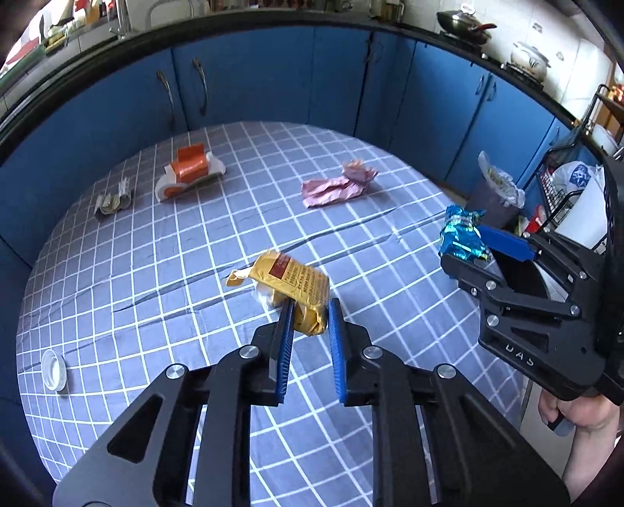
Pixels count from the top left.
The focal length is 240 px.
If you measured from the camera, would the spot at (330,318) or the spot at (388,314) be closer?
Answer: the spot at (330,318)
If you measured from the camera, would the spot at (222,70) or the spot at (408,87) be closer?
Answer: the spot at (222,70)
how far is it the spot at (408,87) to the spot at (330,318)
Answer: 50.4 inches
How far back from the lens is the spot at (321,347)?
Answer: 6.2 inches
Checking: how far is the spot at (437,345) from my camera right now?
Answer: 6.3 inches
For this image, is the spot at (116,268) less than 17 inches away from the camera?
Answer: yes
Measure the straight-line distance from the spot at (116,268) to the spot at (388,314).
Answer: 9.7 inches
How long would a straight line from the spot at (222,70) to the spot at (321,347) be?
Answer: 17.8 inches
